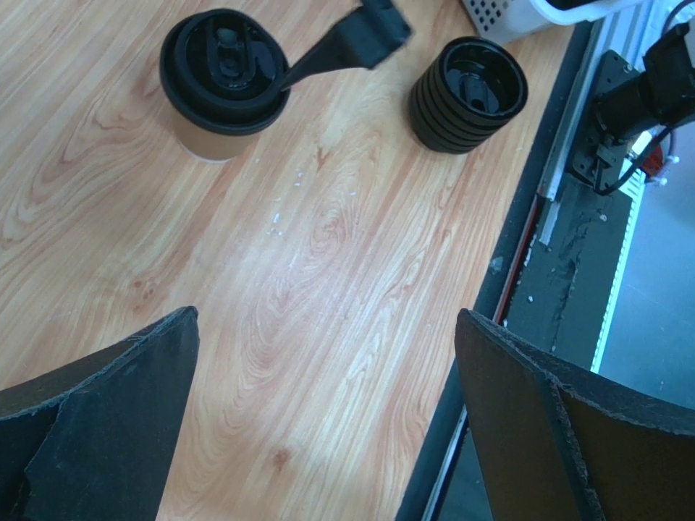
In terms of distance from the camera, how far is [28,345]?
0.319m

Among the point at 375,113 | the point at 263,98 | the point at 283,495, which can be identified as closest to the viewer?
the point at 263,98

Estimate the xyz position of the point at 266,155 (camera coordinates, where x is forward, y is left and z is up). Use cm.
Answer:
(41.7, 7.2, 9.4)

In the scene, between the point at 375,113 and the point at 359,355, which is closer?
the point at 359,355

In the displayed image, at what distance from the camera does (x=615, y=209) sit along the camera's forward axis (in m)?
0.569

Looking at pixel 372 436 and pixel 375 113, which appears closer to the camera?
pixel 372 436

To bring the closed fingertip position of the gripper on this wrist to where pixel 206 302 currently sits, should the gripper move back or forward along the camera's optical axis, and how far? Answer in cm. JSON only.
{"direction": "forward", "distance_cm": 22.4}

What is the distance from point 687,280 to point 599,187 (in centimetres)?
17.9

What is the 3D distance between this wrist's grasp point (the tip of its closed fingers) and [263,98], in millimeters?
210

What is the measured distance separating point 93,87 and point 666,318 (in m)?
0.651

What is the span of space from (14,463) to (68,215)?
336 millimetres

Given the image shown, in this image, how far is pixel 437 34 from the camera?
1.714ft

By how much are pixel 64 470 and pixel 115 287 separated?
0.306 metres

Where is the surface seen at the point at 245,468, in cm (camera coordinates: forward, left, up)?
(36.0, 8.0, -16.2)

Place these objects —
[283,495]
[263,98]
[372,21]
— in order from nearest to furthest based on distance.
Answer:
[372,21] < [263,98] < [283,495]

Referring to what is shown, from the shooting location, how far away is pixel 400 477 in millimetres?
408

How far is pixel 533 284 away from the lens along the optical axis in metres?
0.504

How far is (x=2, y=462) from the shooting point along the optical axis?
5.8 centimetres

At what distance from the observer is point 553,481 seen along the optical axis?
8.6 centimetres

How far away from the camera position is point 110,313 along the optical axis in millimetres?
344

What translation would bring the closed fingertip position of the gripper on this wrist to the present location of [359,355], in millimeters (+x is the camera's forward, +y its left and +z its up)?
(266, -17, -64)

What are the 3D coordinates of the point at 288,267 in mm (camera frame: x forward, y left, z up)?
(405, 51, -6)

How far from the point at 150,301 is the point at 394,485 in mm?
258

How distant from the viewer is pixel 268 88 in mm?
313

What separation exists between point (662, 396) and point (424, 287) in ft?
1.062

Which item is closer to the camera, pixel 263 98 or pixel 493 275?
pixel 263 98

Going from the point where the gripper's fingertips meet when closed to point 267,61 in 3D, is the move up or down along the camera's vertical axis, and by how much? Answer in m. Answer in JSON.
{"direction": "up", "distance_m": 0.155}
